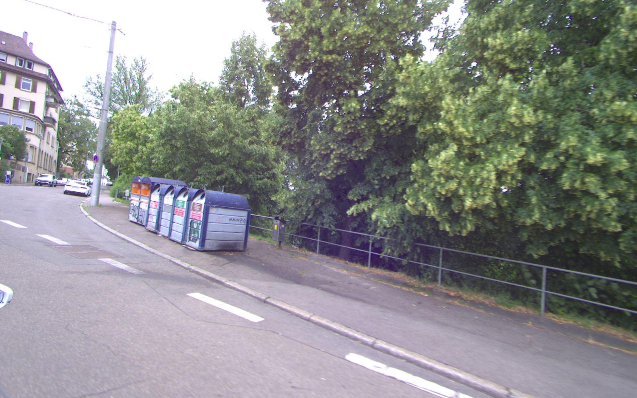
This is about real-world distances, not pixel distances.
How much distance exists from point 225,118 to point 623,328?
13.6 meters

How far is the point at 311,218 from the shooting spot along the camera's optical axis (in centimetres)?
1015

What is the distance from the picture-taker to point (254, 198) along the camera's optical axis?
18962mm

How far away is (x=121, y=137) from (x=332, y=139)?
17690mm

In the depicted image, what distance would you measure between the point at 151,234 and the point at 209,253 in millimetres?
3618

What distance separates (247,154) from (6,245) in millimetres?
9491

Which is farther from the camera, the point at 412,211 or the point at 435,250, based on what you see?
the point at 435,250

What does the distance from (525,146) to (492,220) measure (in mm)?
1714

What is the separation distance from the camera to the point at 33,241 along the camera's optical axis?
763cm

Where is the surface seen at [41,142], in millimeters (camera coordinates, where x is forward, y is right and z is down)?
(53775, -45722, -10380)

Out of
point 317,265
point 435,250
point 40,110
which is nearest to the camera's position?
point 435,250

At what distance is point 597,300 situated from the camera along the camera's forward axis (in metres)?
6.25

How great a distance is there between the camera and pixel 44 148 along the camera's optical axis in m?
56.2

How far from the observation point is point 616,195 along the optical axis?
5329mm

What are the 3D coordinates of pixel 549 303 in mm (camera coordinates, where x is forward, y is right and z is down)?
(6777, 4761, 1902)

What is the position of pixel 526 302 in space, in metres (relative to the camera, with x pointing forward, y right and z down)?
(7.54, 4.74, 2.09)

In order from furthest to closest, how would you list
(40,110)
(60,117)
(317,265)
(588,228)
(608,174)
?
(60,117)
(40,110)
(317,265)
(588,228)
(608,174)

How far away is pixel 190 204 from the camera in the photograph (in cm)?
965

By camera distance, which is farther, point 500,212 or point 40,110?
point 40,110

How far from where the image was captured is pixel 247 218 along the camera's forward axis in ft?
32.9

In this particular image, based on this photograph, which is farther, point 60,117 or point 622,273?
point 60,117

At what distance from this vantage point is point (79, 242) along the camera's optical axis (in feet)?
28.2

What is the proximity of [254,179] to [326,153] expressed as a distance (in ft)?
24.2
